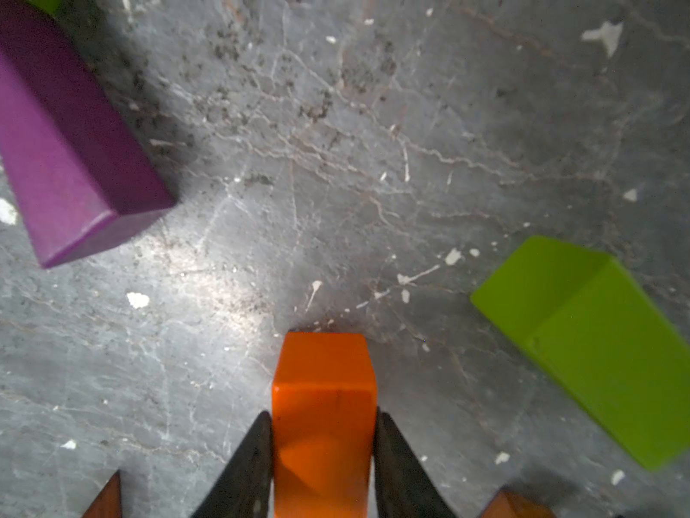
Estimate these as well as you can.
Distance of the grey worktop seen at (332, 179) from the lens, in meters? 0.094
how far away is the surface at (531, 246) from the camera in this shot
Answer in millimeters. 97
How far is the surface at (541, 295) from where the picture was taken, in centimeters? 8.2
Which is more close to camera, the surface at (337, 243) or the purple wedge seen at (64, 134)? purple wedge seen at (64, 134)
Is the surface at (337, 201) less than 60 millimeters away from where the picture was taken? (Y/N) N
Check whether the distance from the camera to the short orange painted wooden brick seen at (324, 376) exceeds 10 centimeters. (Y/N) N
